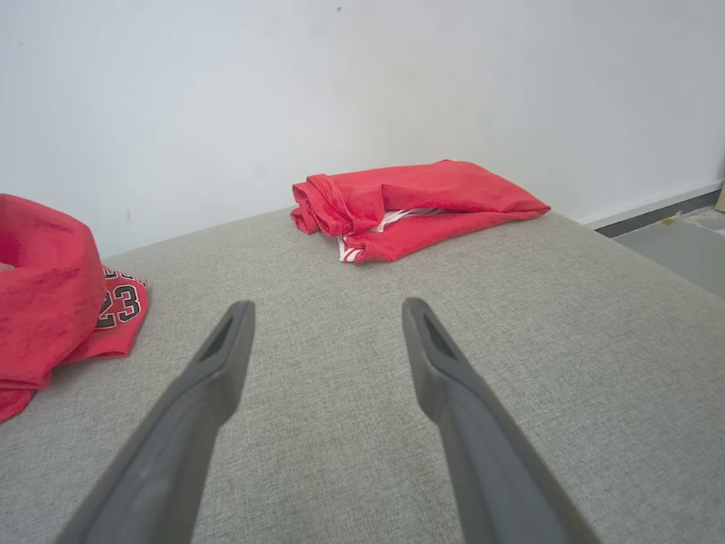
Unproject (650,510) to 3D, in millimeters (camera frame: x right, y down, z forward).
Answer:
(117, 97, 144)

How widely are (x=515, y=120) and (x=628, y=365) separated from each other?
58.7 centimetres

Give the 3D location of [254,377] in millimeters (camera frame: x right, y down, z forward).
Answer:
(-65, 64, 218)

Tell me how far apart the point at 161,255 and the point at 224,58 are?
1.006 feet

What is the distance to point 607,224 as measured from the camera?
839mm

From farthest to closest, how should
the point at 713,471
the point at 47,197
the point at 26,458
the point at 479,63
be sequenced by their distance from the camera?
the point at 479,63, the point at 47,197, the point at 26,458, the point at 713,471

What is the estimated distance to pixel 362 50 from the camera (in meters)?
0.567

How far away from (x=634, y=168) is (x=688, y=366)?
2.511 ft

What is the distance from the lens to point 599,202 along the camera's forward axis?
817 millimetres

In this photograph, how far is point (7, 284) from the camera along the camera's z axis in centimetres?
21.1

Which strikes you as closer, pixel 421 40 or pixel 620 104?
pixel 421 40

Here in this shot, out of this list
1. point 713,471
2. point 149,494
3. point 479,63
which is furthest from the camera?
point 479,63

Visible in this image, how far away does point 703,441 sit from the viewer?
16.6cm

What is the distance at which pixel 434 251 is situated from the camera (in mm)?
314

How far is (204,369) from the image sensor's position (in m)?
0.079

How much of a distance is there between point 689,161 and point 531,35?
0.511 m

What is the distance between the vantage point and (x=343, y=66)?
22.43 inches

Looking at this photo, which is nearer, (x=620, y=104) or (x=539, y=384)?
(x=539, y=384)

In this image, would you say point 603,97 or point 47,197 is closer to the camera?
point 47,197

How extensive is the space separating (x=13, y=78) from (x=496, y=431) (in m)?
0.671

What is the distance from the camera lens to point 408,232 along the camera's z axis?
32.1cm

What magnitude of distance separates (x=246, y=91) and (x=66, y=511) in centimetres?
54.0

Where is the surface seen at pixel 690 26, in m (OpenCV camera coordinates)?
(0.598, -0.448, 0.701)
